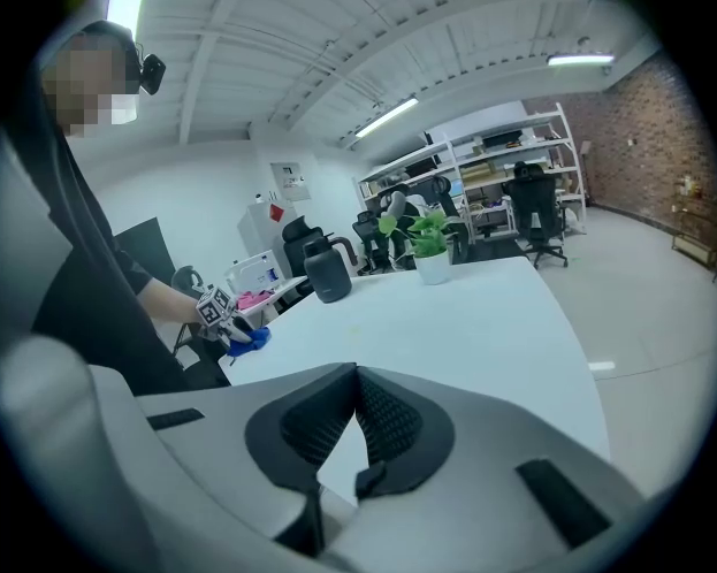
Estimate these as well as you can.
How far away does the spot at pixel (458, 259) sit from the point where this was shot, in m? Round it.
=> About 1.22 m.
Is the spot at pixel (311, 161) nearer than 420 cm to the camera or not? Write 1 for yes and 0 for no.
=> 1
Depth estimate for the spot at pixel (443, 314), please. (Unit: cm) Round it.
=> It's about 33 cm away.
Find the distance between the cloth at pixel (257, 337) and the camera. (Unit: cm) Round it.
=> Somewhere near 49 cm.
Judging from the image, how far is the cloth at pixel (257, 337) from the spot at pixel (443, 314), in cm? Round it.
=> They're about 53 cm apart.
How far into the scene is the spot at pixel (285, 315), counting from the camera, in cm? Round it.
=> Roughly 64 cm from the viewpoint.
